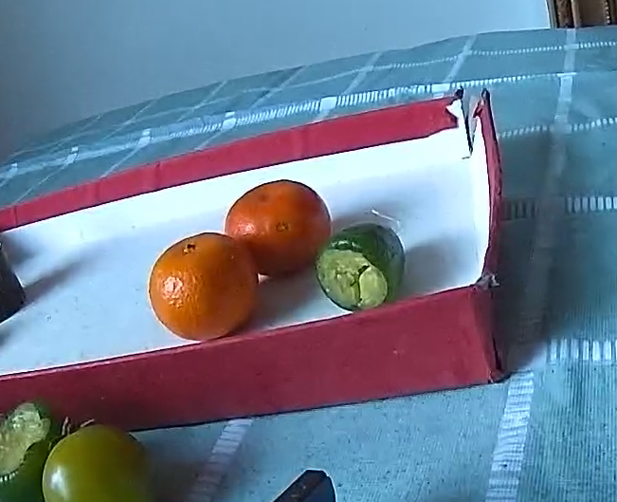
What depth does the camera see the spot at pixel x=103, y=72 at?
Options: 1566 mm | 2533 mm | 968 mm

968 mm

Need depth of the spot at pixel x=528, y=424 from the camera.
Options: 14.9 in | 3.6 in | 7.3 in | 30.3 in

7.3 in

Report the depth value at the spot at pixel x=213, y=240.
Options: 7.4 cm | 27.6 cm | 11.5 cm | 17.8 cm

27.6 cm

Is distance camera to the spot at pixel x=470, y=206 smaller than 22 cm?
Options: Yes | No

No

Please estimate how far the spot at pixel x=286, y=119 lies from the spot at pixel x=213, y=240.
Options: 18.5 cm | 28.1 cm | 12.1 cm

28.1 cm

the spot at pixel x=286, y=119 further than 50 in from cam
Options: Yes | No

No

